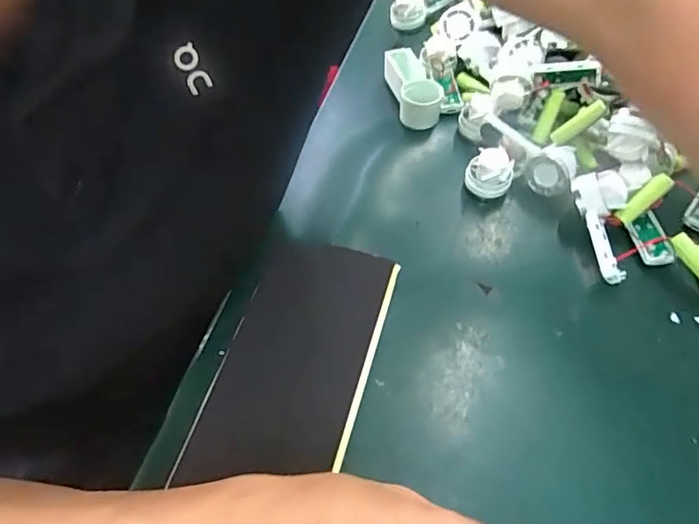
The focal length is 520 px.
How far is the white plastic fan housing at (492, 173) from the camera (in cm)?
46.5
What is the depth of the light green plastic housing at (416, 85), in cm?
53.1
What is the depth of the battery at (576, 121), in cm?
47.2
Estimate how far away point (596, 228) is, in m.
0.42
